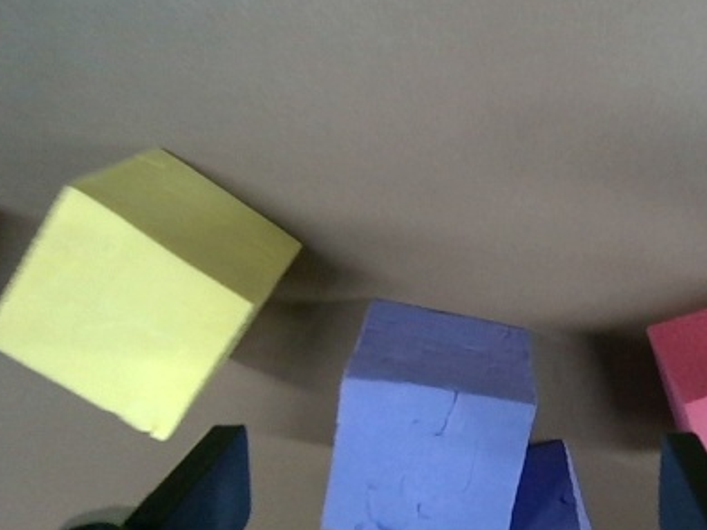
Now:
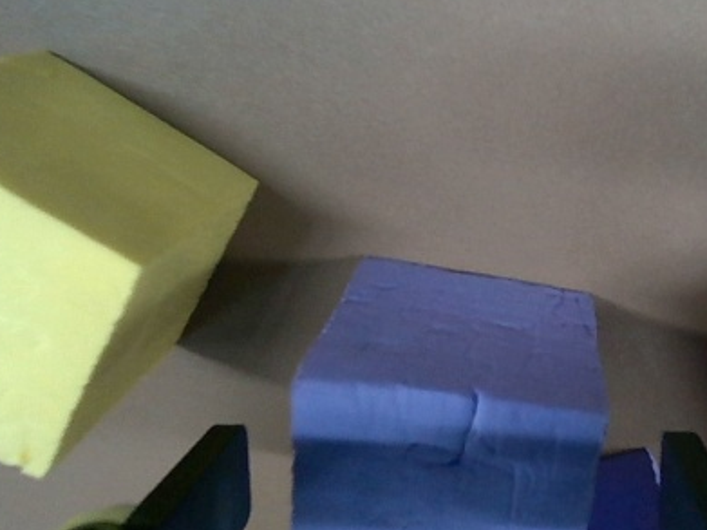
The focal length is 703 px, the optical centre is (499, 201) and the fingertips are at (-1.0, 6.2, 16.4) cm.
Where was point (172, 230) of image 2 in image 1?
[262, 280]
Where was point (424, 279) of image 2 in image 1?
[416, 316]
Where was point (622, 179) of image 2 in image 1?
[552, 254]
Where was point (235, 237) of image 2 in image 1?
[280, 283]
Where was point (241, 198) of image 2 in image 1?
[290, 255]
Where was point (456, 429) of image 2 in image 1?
[441, 413]
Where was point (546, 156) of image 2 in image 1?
[502, 236]
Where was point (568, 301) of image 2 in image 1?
[513, 334]
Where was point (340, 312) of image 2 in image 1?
[364, 336]
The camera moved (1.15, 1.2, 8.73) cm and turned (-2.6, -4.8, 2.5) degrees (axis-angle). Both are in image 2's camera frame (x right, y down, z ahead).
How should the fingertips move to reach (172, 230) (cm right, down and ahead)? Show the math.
Same point in image 1: (262, 280)
Lens distortion: small
With the camera's turn undone = (262, 280) rotated by (2.6, 4.8, -2.5) degrees = (330, 255)
Disparity in x = 330 - 172 = 158 px
Pixels from centre = 330 - 499 = -169 px
Depth = (focal length × move right - pixels from centre × move ahead) / disparity = (703 × 1.15 - (-169) × 8.73) / 158 = (808.45 - (-1475.37)) / 158 = 2283.82 / 158 = 14.5 cm
Right of the camera = (x - centre x) × depth / focal length = (172 - 499) × 14.5 / 703 = -6.7 cm
Down from the camera = (y - centre y) × depth / focal length = (230 - 201) × 14.5 / 703 = 0.6 cm
Offset = (right, down, depth) - fingertips = (-6.7, 0.6, 14.5) - (-1.0, 6.2, 16.4) = (-5.7, -5.6, -1.9) cm
Would the fingertips close on that exact spot? no
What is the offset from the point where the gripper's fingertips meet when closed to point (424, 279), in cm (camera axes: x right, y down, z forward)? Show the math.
Same point in image 1: (416, 316)
Lens distortion: small
With the camera's turn undone = (416, 316) rotated by (2.6, 4.8, -2.5) degrees = (480, 285)
Disparity in x = 480 - 424 = 56 px
Pixels from centre = 480 - 499 = -19 px
Depth = (focal length × move right - pixels from centre × move ahead) / disparity = (703 × 1.15 - (-19) × 8.73) / 56 = (808.45 - (-165.87)) / 56 = 974.32 / 56 = 17.4 cm
Right of the camera = (x - centre x) × depth / focal length = (424 - 499) × 17.4 / 703 = -1.9 cm
Down from the camera = (y - centre y) × depth / focal length = (279 - 201) × 17.4 / 703 = 1.9 cm
Offset = (right, down, depth) - fingertips = (-1.9, 1.9, 17.4) - (-1.0, 6.2, 16.4) = (-0.9, -4.3, 1.0) cm
Would the fingertips close on that exact spot? no
